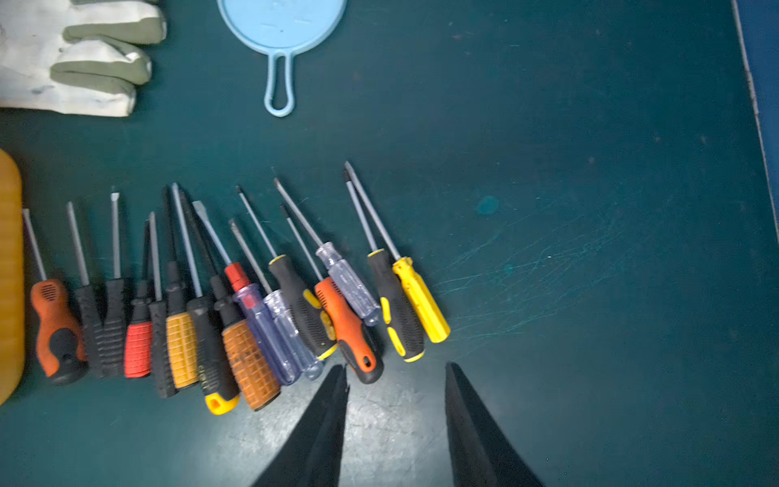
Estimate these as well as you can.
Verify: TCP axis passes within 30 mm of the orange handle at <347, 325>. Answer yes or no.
no
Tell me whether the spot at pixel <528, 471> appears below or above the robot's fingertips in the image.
below
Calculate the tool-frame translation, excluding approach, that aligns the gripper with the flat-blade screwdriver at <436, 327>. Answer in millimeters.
38 mm right, then 67 mm down
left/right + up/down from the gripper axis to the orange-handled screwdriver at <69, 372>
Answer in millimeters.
264 mm left, then 106 mm down
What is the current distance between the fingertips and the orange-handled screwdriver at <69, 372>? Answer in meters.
0.298 m
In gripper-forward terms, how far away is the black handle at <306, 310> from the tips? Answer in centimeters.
10.5 cm
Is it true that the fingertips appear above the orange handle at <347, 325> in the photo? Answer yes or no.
no
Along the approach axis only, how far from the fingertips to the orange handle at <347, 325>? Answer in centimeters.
10.1 cm
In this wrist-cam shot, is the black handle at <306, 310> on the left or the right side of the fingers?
left
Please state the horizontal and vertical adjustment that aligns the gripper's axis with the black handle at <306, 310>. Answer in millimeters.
64 mm left, then 55 mm down
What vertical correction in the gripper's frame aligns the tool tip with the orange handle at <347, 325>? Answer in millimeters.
66 mm down
